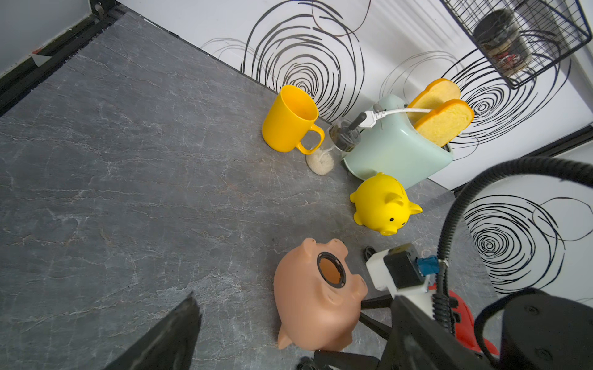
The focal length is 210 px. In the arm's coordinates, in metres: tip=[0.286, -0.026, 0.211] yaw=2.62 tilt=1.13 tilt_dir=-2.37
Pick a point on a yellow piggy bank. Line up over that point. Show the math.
Yellow piggy bank: pixel (381, 202)
Going straight down, the gripper lands at: (206, 322)
Error right in the picture ≈ 0.267 m
Error up in the picture ≈ 0.188 m
Picture right, in the arm's axes = (cos(yaw), sin(yaw)) = (cos(2.62), sin(2.62)) = (-0.867, 0.498)
Picture up, in the arm's axes = (-sin(yaw), cos(yaw)) = (-0.498, -0.867)
Move = error right × picture right + error up × picture up = 0.267 × (-0.867, 0.498) + 0.188 × (-0.498, -0.867) = (-0.325, -0.030) m
New position = tip + move = (0.286, -0.026) + (-0.325, -0.030) = (-0.039, -0.056) m
Length of the move = √((-0.325)² + (-0.030)²) = 0.326 m
Lined up already (within 0.02 m)? 0.326 ≥ 0.02, so no
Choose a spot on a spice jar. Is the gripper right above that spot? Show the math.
Spice jar: pixel (342, 137)
Going straight down, the gripper lands at: (206, 322)
Error right in the picture ≈ 0.160 m
Error up in the picture ≈ 0.272 m
Picture right, in the arm's axes = (cos(yaw), sin(yaw)) = (cos(2.62), sin(2.62)) = (-0.867, 0.498)
Picture up, in the arm's axes = (-sin(yaw), cos(yaw)) = (-0.498, -0.867)
Move = error right × picture right + error up × picture up = 0.160 × (-0.867, 0.498) + 0.272 × (-0.498, -0.867) = (-0.274, -0.156) m
New position = tip + move = (0.286, -0.026) + (-0.274, -0.156) = (0.012, -0.182) m
Length of the move = √((-0.274)² + (-0.156)²) = 0.315 m
Lined up (within 0.02 m)? 0.315 ≥ 0.02, so no
